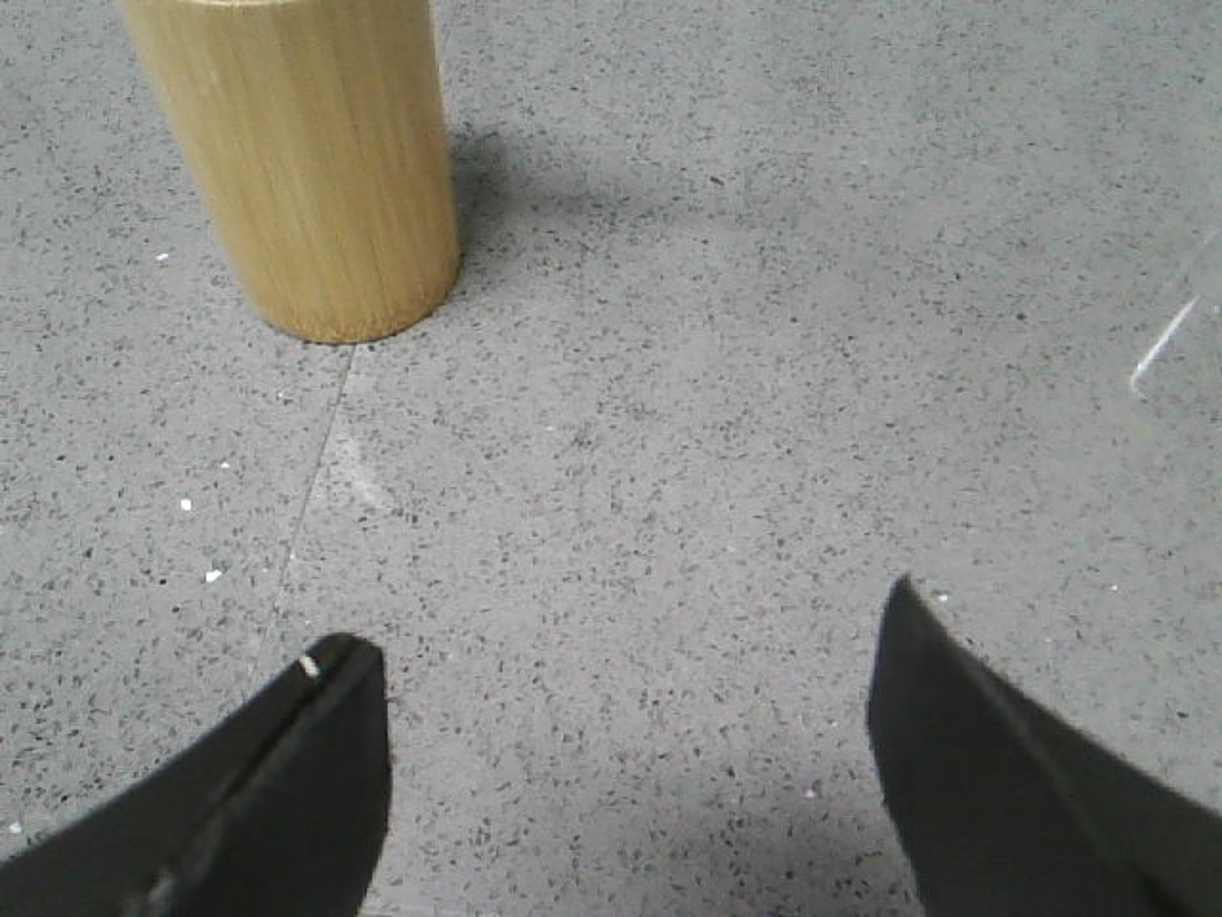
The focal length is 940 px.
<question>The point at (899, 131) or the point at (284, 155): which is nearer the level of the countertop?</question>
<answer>It's the point at (899, 131).</answer>
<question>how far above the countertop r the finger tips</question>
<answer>The drop is 0.151 meters.</answer>
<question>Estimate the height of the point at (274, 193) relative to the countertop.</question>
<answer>It's 0.072 meters up.</answer>
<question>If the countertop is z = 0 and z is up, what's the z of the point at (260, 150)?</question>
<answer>Its height is 0.088 meters.</answer>
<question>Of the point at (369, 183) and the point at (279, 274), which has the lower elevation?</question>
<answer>The point at (279, 274) is lower.</answer>
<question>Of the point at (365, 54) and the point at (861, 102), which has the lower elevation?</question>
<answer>It's the point at (861, 102).</answer>
